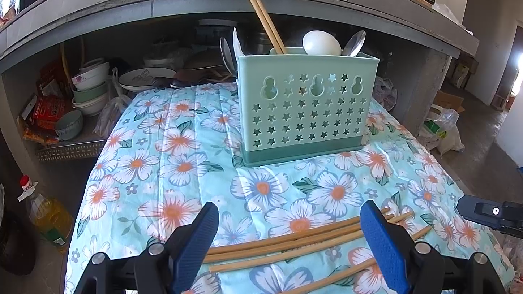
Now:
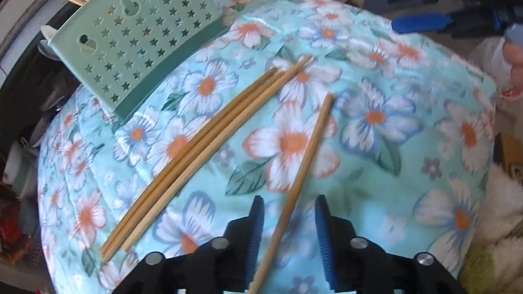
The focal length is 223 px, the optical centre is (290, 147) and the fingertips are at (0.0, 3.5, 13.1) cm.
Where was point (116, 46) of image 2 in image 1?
[287, 108]
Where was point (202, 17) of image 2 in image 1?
[352, 129]
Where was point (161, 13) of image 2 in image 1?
[331, 108]
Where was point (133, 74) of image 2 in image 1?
[283, 137]
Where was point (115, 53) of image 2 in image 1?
[282, 113]
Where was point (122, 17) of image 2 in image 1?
[306, 90]
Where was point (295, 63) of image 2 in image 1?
[401, 211]
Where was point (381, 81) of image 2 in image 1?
[445, 250]
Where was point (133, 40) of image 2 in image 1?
[301, 113]
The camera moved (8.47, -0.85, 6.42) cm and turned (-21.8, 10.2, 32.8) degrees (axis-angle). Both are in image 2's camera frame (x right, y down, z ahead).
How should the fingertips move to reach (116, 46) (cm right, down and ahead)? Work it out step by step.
Match in image 1: (287, 108)
Lens distortion: too large to triangulate
Depth ~ 16.0 cm
Right of the camera ~ -18.3 cm
Down from the camera ~ -10.6 cm
Offset = (right, down, depth) - fingertips = (-18.3, -10.6, 16.0) - (0.0, 3.5, 13.1) = (-18.3, -14.1, 2.9) cm
If I closed now, would that point be between the fingertips? no
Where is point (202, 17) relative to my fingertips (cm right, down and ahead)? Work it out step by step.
Match in image 1: (352, 129)
Lens distortion: too large to triangulate
Depth ~ 22.3 cm
Right of the camera ~ -10.8 cm
Down from the camera ~ -16.0 cm
Offset = (right, down, depth) - fingertips = (-10.8, -16.0, 22.3) - (0.0, 3.5, 13.1) = (-10.8, -19.5, 9.2) cm
If I closed now, would that point be between the fingertips? no
